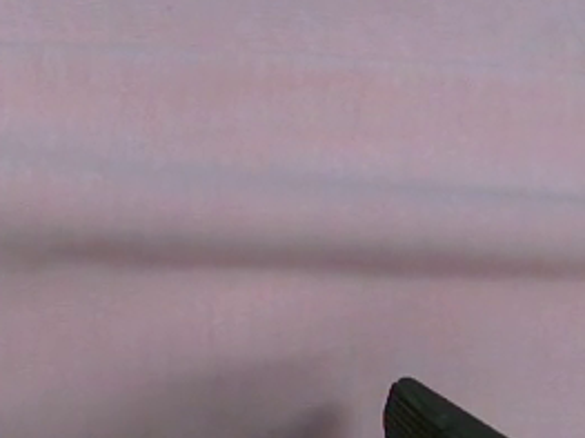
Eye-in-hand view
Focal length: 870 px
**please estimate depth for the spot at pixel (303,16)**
The camera is 18.7 centimeters from the spot at pixel (303,16).

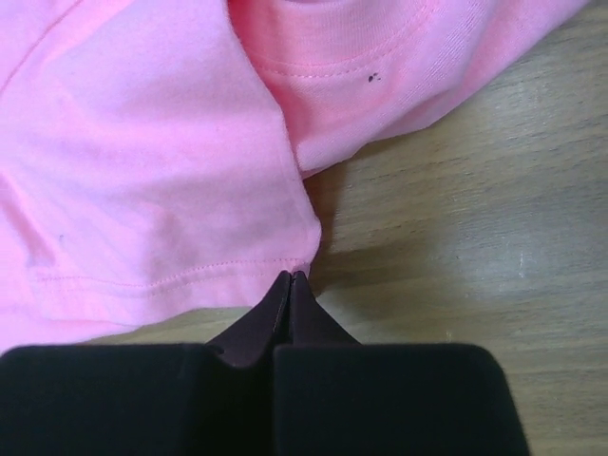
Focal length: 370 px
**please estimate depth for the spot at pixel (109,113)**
The camera is 13.4 centimeters from the spot at pixel (109,113).

